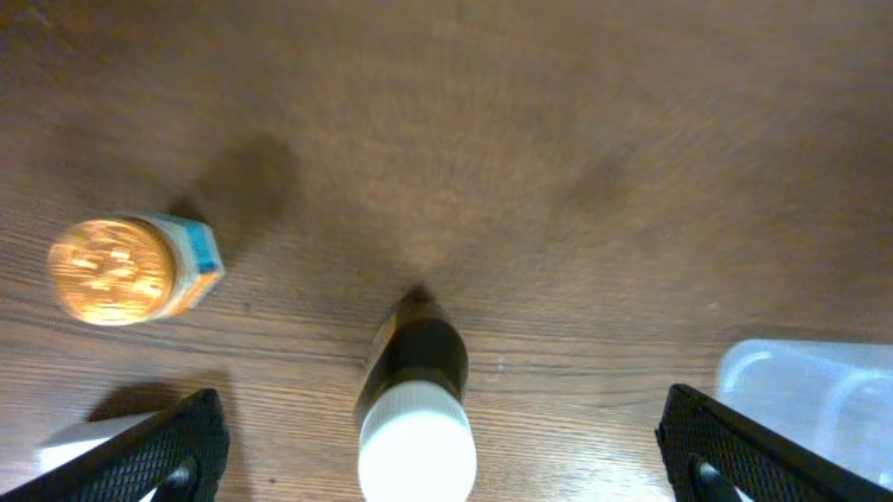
Operator: Am I, at my fingertips, closer than 1.1 centimeters to the small dark bottle?
Robot: Nope.
Operator: Are my finger tips less than 5 centimeters off from the small jar seen at (134, 265)?
Robot: Nope.
